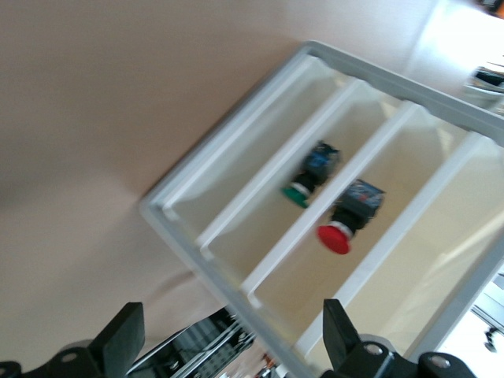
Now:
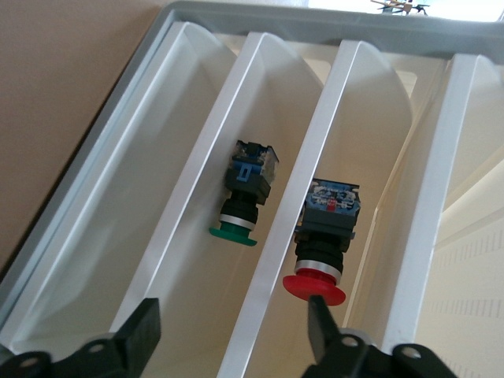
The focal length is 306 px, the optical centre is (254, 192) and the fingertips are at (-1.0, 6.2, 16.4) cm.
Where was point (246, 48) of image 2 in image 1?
[345, 85]
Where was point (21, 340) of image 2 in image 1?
[168, 206]
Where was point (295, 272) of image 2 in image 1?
[326, 226]
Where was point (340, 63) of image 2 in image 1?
[402, 114]
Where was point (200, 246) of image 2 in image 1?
[272, 198]
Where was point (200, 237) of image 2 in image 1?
[274, 192]
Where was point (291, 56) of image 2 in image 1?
[374, 98]
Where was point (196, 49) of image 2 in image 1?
[313, 74]
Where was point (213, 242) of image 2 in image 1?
[279, 199]
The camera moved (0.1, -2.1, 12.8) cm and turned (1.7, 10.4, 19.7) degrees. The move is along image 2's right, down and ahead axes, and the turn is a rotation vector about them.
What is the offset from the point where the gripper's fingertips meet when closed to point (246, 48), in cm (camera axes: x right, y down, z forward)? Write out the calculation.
Same point in image 1: (345, 85)
Lens distortion: small
Corrected for the turn = (345, 85) rotated by (-1.7, -10.4, -19.7) degrees = (250, 83)
Parallax in y = 83 - 48 = 35 px
Pixels from centre = 83 - 192 = -109 px
Depth = (focal length * move down - pixels from centre * move ahead) / parallax = (306 * (-2.1) - (-109) * 12.8) / 35 = (-642.6 - (-1395.2)) / 35 = 752.6 / 35 = 21.5 cm
Right of the camera = (x - centre x) * depth / focal length = (246 - 254) * 21.5 / 306 = -0.6 cm
Down from the camera = (y - centre y) * depth / focal length = (48 - 192) * 21.5 / 306 = -10.1 cm
From the fingertips = (right, down, depth) - fingertips = (-0.6, -10.1, 21.5) - (-1.0, 6.2, 16.4) = (0.4, -16.3, 5.1) cm
Between the fingers? no
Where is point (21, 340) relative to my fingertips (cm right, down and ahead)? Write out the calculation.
Same point in image 1: (168, 206)
Lens distortion: small
Corrected for the turn = (168, 206) rotated by (-1.7, -10.4, -19.7) degrees = (117, 256)
Parallax in x = 117 - 21 = 96 px
Pixels from centre = 117 - 254 = -137 px
Depth = (focal length * move right - pixels from centre * move ahead) / parallax = (306 * 0.1 - (-137) * 12.8) / 96 = (30.6 - (-1753.6)) / 96 = 1784.2 / 96 = 18.6 cm
Right of the camera = (x - centre x) * depth / focal length = (21 - 254) * 18.6 / 306 = -14.2 cm
Down from the camera = (y - centre y) * depth / focal length = (340 - 192) * 18.6 / 306 = 9.0 cm
From the fingertips = (right, down, depth) - fingertips = (-14.2, 9.0, 18.6) - (-1.0, 6.2, 16.4) = (-13.2, 2.8, 2.2) cm
Between the fingers? no
